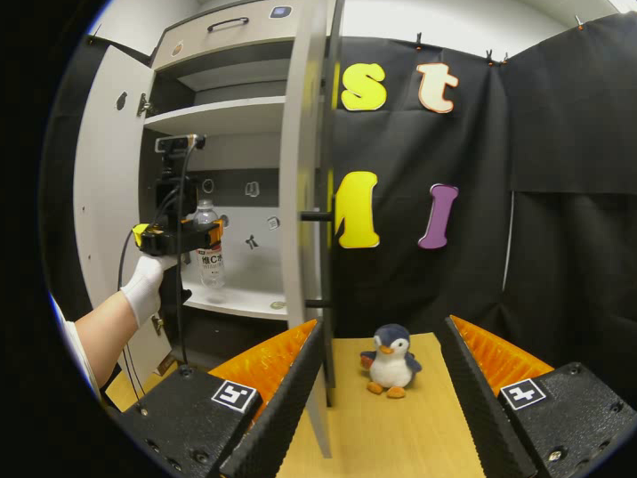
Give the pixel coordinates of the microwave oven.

not found

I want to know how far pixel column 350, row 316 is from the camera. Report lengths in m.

approximately 1.167 meters

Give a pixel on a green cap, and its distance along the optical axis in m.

green cap not found

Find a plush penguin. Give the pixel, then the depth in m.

column 390, row 360, 0.647 meters

